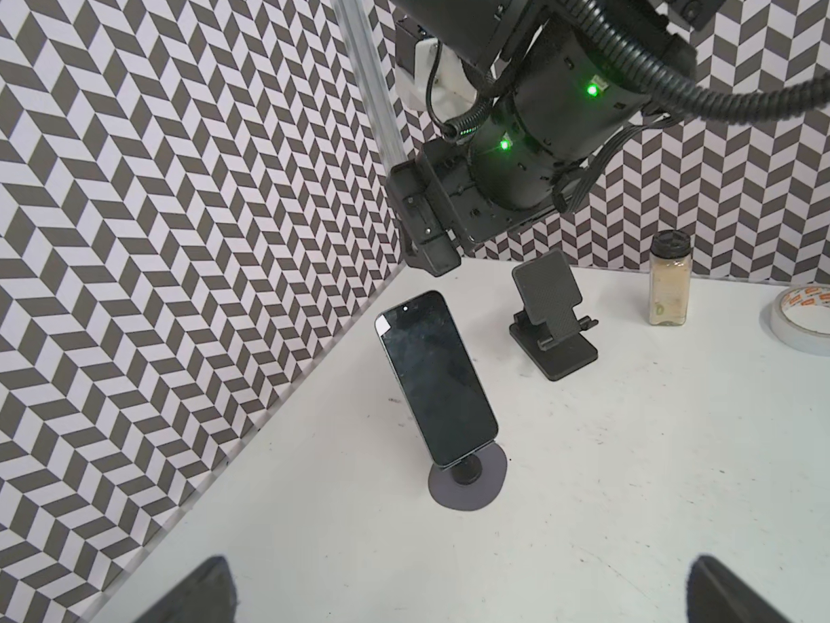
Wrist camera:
**Question:** If arms enter from the left and right edges of the photo and the nearer arm always does the grasp, should the right arm take the black stand @ (548, 329)?
**Answer:** Yes.

**Question:** If the left and right halves of the photo were swapped, would the black stand @ (548, 329) end up in the right half?
**Answer:** No.

